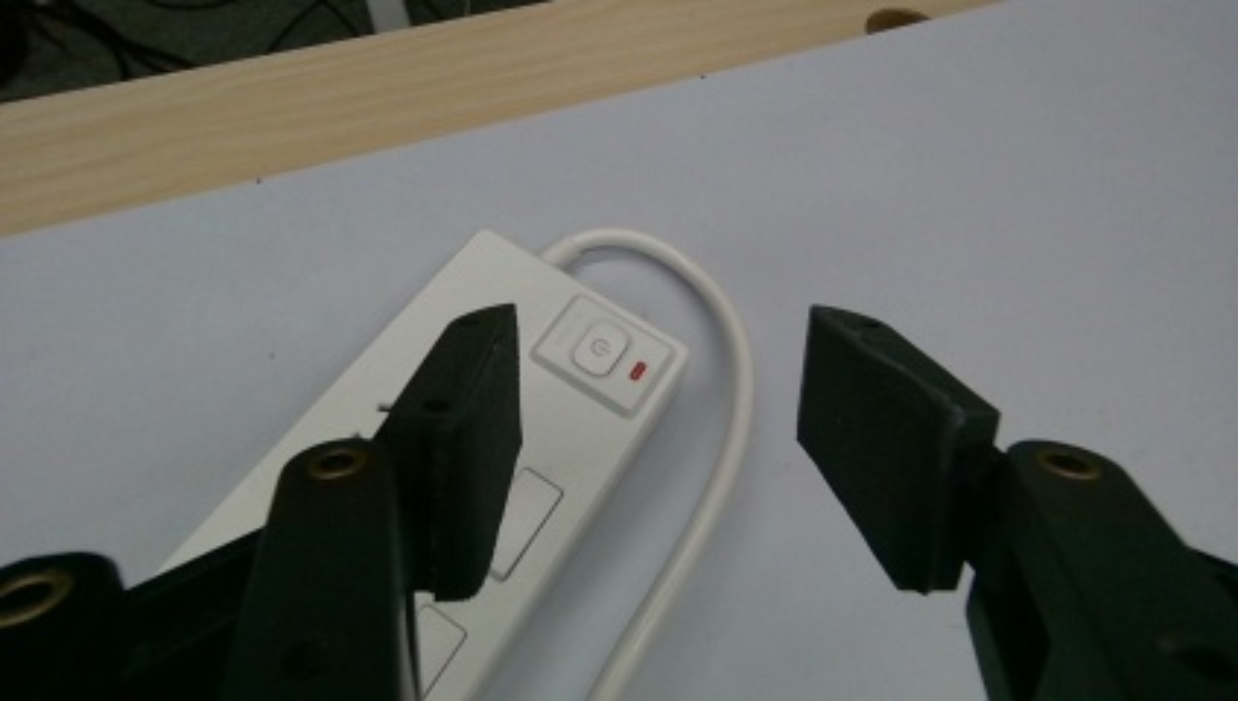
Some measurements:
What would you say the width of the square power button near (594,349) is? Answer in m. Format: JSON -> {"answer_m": 0.037}
